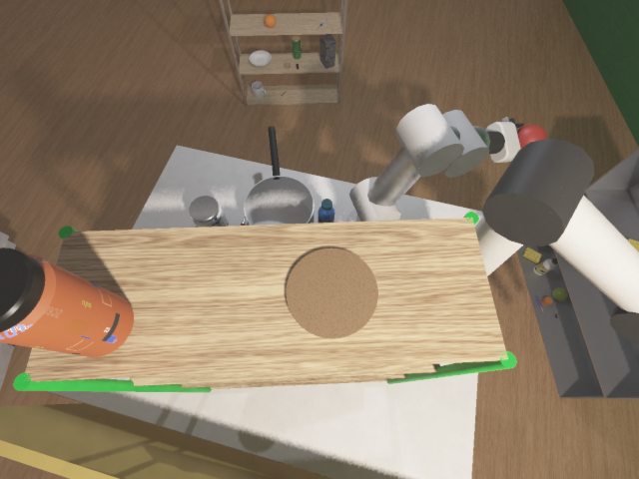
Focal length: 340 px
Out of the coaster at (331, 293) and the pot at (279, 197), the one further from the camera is the pot.
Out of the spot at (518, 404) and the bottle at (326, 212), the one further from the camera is the spot at (518, 404).
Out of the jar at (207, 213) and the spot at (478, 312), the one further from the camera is the jar at (207, 213).
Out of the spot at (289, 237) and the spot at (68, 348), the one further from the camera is the spot at (289, 237).
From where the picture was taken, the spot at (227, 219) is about 1.064 m away.
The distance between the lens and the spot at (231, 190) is 1.132 m.
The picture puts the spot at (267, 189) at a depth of 1.056 m.
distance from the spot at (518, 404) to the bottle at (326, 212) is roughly 1.494 m
